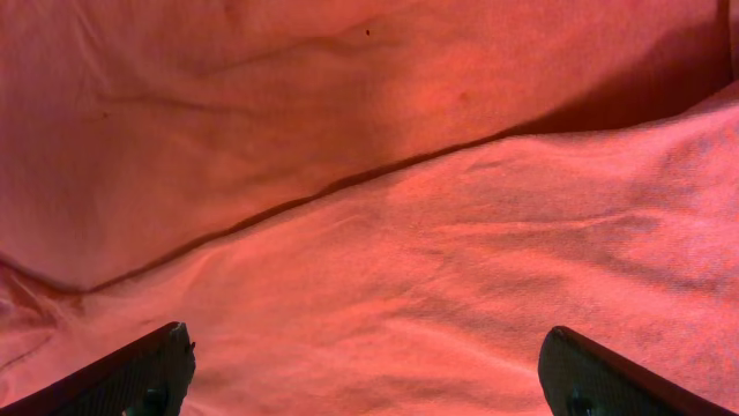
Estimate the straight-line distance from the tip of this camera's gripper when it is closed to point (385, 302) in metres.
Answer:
0.108

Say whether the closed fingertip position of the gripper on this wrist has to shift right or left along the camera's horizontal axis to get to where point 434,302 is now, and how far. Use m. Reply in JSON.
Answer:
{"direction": "right", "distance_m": 0.036}

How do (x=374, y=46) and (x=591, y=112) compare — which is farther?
(x=374, y=46)

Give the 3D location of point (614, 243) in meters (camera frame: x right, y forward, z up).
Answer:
(0.110, 0.164, -0.016)

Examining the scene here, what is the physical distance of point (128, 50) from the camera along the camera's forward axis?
0.221m

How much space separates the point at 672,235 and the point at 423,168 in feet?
0.360

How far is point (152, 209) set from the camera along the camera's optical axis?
23.7 cm

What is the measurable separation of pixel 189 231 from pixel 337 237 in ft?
0.323

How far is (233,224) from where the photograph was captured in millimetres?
222

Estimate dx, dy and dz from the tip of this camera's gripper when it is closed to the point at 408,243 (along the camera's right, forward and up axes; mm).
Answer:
(22, 97, 16)

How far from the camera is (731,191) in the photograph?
0.486ft

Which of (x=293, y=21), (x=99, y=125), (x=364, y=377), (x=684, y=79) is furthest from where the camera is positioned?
(x=99, y=125)

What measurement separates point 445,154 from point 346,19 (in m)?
0.081

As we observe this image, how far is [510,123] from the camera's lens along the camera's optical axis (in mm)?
169

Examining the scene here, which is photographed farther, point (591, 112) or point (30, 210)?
point (30, 210)

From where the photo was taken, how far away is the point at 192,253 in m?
0.234

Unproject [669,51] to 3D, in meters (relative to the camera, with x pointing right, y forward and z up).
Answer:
(0.120, 0.147, 0.062)

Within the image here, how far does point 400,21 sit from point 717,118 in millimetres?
131

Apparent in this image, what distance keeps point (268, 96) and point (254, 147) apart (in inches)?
1.14

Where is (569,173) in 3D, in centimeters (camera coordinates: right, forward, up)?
(9.0, 16.5, 1.5)

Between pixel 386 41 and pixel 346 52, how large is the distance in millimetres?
20

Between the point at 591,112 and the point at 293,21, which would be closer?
the point at 591,112

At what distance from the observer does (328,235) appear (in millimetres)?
204

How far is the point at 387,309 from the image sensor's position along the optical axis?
202 mm

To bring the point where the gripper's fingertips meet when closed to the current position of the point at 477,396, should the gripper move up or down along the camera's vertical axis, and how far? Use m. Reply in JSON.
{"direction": "down", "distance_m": 0.065}

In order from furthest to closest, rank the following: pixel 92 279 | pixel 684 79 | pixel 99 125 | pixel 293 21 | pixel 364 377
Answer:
pixel 92 279 > pixel 99 125 > pixel 364 377 > pixel 293 21 > pixel 684 79

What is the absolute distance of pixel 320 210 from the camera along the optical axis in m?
0.204
